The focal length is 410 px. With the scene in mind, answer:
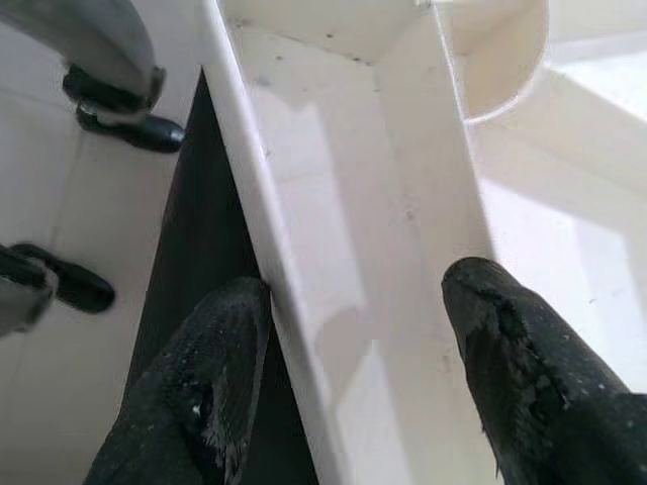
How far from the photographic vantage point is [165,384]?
6.1 centimetres

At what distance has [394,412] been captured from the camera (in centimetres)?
13.7

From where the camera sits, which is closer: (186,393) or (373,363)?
(186,393)

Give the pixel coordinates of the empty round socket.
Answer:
[499, 60]

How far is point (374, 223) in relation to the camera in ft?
0.486

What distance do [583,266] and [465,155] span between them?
124mm

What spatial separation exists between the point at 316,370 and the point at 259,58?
0.104m

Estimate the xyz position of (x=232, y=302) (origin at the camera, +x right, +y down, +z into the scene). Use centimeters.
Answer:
(-1.8, 1.2, 7.9)

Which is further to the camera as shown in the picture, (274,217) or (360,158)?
(360,158)

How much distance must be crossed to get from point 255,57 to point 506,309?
115mm

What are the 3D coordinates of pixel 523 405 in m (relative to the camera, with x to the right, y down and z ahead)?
(0.031, 0.026, 0.063)

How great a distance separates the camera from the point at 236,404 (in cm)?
7.3

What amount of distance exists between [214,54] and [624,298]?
228 mm

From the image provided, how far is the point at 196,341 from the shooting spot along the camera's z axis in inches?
2.68

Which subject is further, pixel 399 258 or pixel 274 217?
pixel 399 258

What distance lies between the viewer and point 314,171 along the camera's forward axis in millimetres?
143

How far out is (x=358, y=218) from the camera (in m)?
0.147

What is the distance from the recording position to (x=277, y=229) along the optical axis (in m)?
0.089
